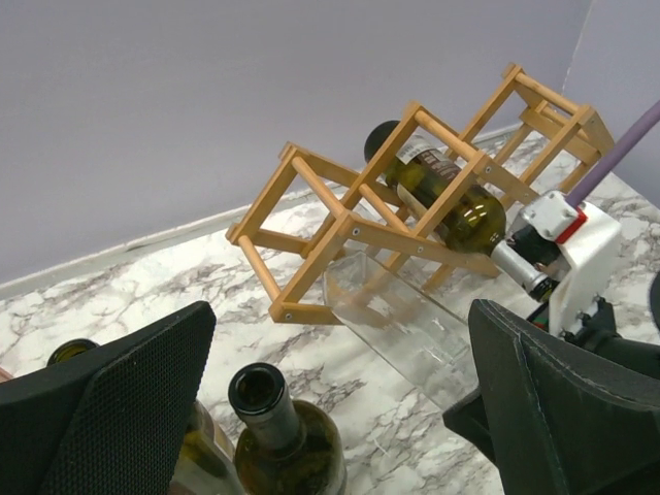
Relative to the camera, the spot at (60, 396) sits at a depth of 76 millimeters.
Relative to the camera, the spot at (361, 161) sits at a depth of 784 millimeters.
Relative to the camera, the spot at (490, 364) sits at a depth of 124 millimeters.
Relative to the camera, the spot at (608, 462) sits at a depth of 65 millimeters.
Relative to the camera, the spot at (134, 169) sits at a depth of 638 millimeters.
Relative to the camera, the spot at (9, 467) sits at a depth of 65 millimeters.
